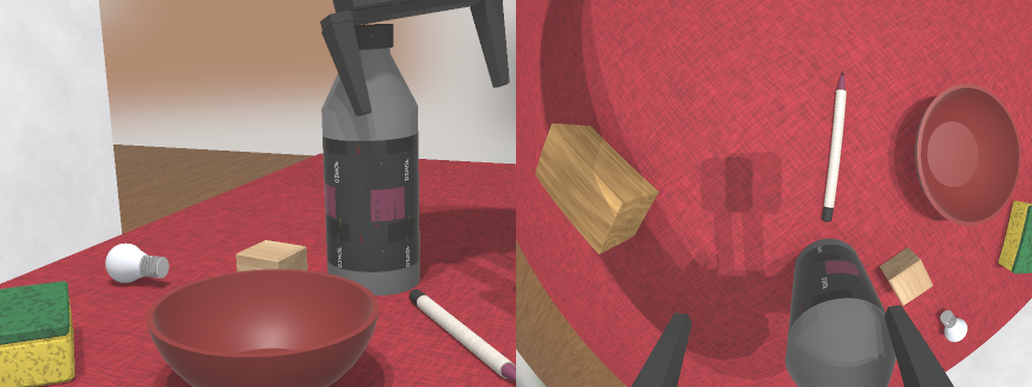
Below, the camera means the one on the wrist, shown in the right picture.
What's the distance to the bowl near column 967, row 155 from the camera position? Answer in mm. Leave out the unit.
181
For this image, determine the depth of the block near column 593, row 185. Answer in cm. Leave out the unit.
16.7
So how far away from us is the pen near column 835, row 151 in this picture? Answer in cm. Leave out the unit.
19.1
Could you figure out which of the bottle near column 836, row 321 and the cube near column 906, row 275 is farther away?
cube
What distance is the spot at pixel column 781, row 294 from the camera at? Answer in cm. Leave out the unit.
22.3
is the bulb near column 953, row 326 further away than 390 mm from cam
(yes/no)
no
